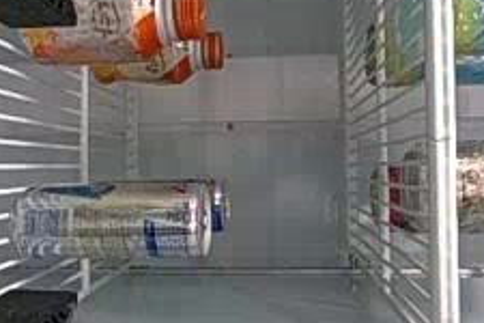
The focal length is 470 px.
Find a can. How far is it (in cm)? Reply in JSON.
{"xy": [112, 218], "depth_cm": 31.9}
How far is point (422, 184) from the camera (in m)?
0.317
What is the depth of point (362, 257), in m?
0.522
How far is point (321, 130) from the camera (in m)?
0.599
